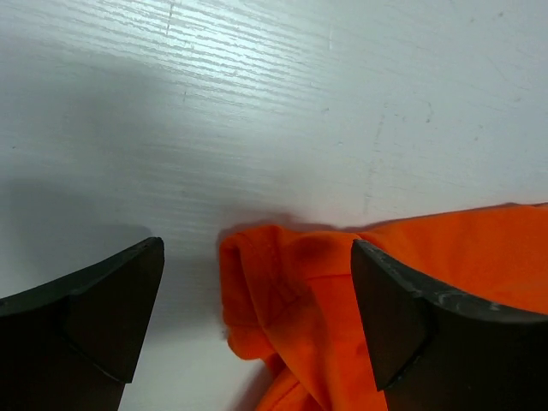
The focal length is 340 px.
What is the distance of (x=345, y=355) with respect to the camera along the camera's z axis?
19.0cm

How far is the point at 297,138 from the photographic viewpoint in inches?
6.56

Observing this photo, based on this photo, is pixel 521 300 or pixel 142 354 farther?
pixel 521 300

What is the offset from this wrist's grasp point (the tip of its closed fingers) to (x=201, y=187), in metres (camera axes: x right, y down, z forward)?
(-0.026, -0.027, 0.009)

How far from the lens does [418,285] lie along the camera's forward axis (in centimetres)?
9.1

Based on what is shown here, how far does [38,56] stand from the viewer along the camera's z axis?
12.0 centimetres

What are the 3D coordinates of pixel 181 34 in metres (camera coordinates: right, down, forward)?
(-0.034, -0.069, 0.133)

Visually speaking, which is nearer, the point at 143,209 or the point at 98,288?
the point at 98,288

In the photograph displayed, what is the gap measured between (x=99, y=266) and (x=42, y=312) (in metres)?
0.036

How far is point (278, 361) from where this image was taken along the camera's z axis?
0.202m

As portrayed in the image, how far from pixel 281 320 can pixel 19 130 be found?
137 millimetres

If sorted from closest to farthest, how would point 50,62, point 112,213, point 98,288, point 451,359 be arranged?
point 451,359 < point 98,288 < point 50,62 < point 112,213

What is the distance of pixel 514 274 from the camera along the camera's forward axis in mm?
232

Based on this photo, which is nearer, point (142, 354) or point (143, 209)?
point (143, 209)

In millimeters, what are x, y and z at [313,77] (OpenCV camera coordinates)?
(22, -62, 158)

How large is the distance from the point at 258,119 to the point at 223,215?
0.162 feet

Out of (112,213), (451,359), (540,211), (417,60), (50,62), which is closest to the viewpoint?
(451,359)

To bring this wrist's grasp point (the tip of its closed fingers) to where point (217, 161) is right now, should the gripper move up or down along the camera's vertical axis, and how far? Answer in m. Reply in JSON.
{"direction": "up", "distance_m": 0.039}

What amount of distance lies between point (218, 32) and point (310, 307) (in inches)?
5.13

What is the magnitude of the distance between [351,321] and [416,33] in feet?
0.507

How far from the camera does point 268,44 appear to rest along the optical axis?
0.145m

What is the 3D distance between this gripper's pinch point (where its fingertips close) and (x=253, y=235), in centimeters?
1.4

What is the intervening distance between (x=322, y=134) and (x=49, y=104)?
11.9cm

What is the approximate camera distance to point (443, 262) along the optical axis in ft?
0.687

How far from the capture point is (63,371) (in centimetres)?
8.0

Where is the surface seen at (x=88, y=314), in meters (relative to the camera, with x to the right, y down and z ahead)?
(-0.048, 0.029, 0.090)

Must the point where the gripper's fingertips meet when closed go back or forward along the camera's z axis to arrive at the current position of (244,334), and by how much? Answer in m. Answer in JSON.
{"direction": "forward", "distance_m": 0.027}
